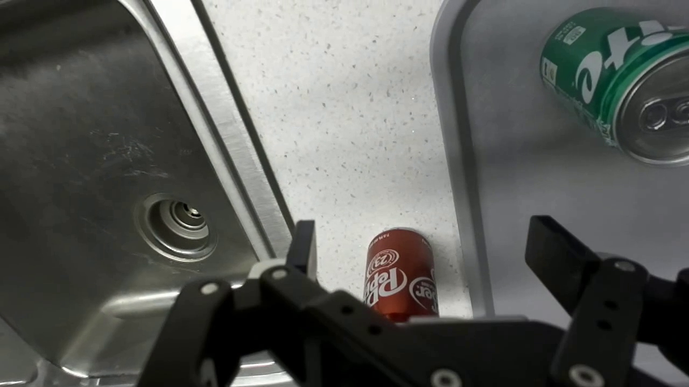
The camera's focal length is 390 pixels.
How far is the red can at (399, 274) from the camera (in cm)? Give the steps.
True size ≈ 5.3 cm
Endpoints: (364, 278), (433, 271)
Apparent size = √((433 - 364)² + (278 - 271)²) = 69 px
Depth = focal length × true size / apparent size = 390 × 5.3 / 69 = 30.0 cm
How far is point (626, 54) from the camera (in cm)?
16.9
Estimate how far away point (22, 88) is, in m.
0.445
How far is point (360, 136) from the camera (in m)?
0.299
